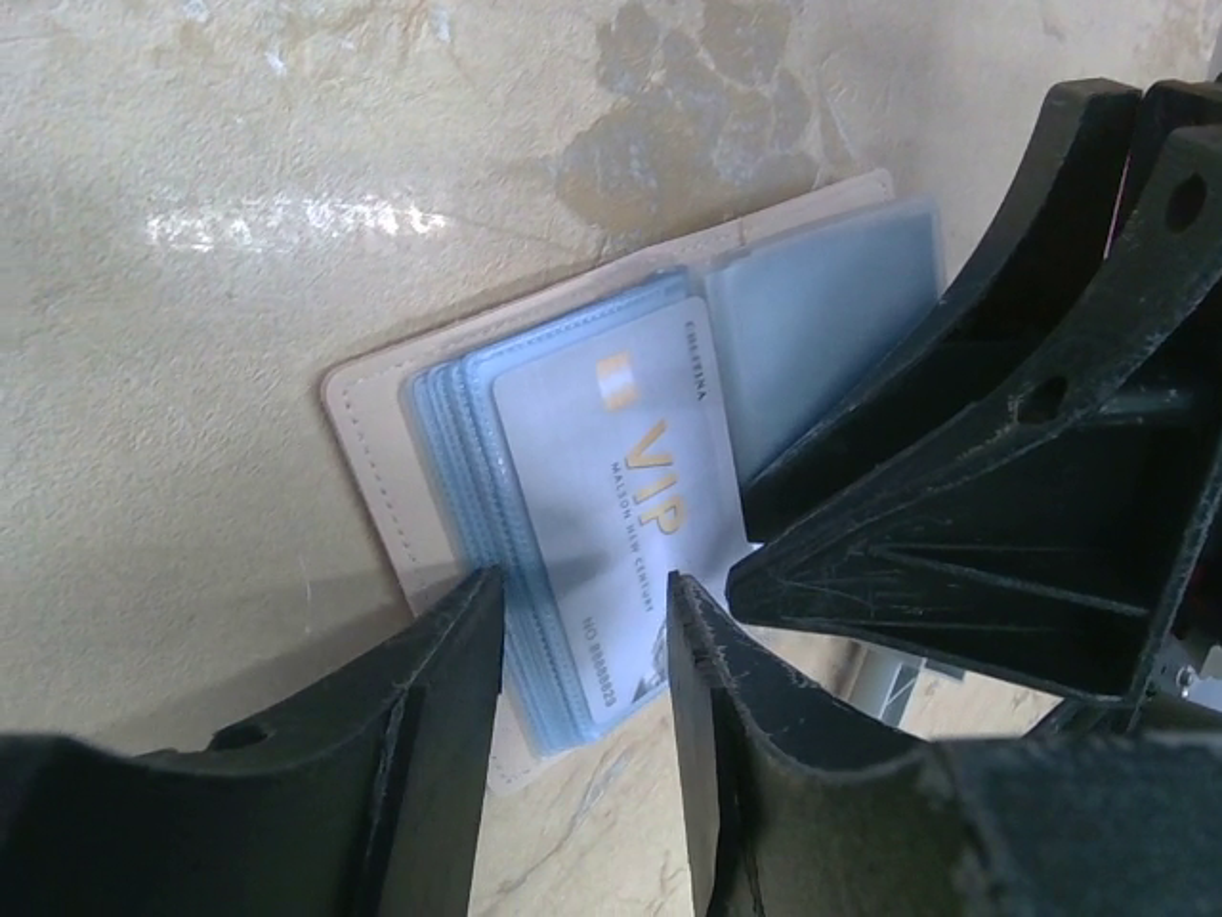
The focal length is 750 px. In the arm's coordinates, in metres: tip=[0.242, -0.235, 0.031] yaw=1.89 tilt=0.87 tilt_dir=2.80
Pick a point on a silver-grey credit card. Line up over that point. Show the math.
Silver-grey credit card: pixel (621, 478)
Spot straight below the gripper: (562, 577)
Offset right in the image ~ 0.016 m
Offset up in the image ~ 0.019 m
Image right, in the arm's axes = (cos(yaw), sin(yaw)) = (cos(1.89), sin(1.89)) = (-0.314, 0.949)
Image up, in the arm's axes = (-sin(yaw), cos(yaw)) = (-0.949, -0.314)
Move = offset right * image right + offset up * image up = 0.016 * (-0.314, 0.949) + 0.019 * (-0.949, -0.314) = (-0.023, 0.009) m
New position = tip + move = (0.242, -0.235) + (-0.023, 0.009) = (0.219, -0.226) m
Length of the move = sqrt((-0.023)**2 + 0.009**2) = 0.025 m
Lined up before the move (within 0.02 m)? 0.025 >= 0.02, so no
